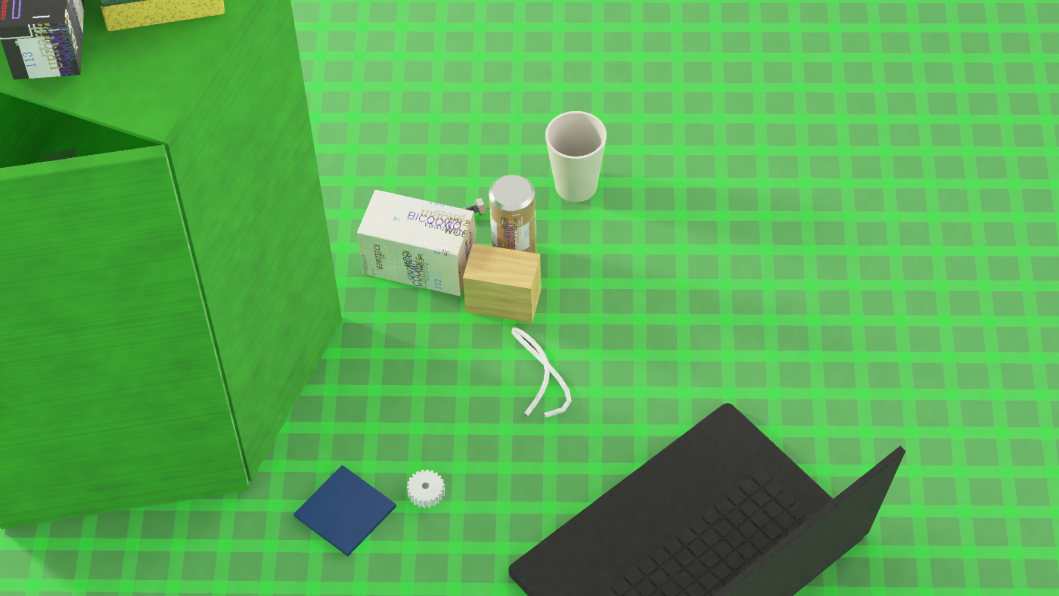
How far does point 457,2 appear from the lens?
2.881 m

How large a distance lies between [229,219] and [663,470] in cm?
59.3

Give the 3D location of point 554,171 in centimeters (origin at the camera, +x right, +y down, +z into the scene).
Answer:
(3.1, -15.3, 265.0)

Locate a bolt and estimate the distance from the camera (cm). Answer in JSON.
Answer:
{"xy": [477, 206], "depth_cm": 266.8}

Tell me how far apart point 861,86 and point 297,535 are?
93.2 cm

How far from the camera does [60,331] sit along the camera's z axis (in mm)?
2157

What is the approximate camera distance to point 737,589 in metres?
2.160

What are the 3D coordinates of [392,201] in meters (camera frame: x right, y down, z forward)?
(-0.161, -0.114, 2.588)

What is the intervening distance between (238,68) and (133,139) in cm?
33.3

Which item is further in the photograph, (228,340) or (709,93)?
(709,93)

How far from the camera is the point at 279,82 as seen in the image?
85.83 inches

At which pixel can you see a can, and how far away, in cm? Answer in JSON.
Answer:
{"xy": [513, 213], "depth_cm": 252.2}

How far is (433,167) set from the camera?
8.933ft

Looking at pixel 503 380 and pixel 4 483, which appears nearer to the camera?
pixel 4 483

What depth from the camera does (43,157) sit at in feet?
7.725

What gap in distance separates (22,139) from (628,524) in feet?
2.538

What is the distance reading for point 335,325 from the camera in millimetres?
2576

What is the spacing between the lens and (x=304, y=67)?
2.821 metres

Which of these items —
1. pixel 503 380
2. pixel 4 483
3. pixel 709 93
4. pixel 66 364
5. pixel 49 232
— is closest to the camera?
pixel 49 232
